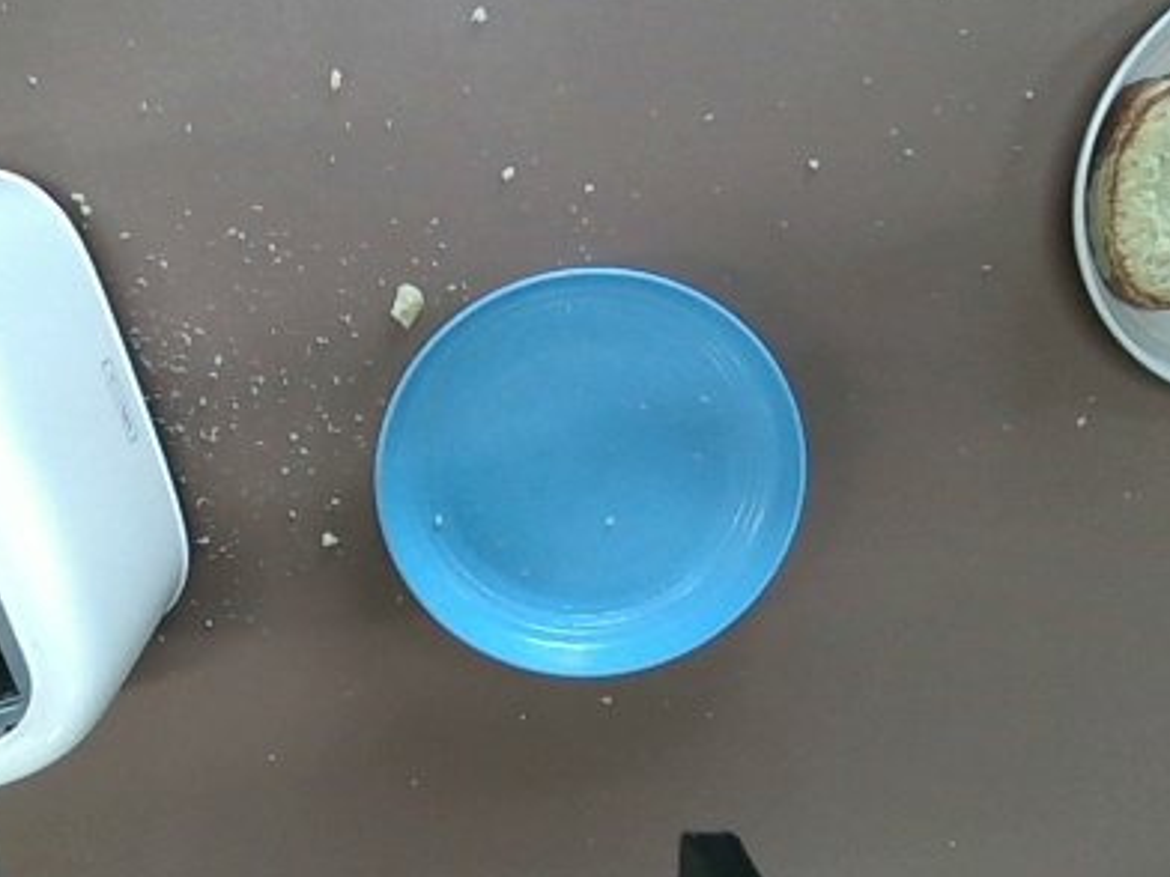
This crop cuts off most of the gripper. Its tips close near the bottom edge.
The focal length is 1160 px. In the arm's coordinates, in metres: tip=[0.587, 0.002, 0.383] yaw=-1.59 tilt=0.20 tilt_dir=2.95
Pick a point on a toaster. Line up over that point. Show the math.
Toaster: at (16, 395)
Where the gripper would land: (422, 316)
Error right in the picture ≈ -0.138 m
Error up in the picture ≈ 0.002 m
Picture right, in the arm's axes = (cos(yaw), sin(yaw)) = (cos(-1.59), sin(-1.59)) = (-0.019, -1.000)
Picture up, in the arm's axes = (-sin(yaw), cos(yaw)) = (1.000, -0.019)
Move = error right × picture right + error up × picture up = -0.138 × (-0.019, -1.000) + 0.002 × (1.000, -0.019) = (0.005, 0.138) m
New position = tip + move = (0.587, 0.002) + (0.005, 0.138) = (0.592, 0.140) m
Length of the move = √(0.005² + 0.138²) = 0.138 m
Lined up to begin with (within 0.02 m)? 0.138 ≥ 0.02, so no
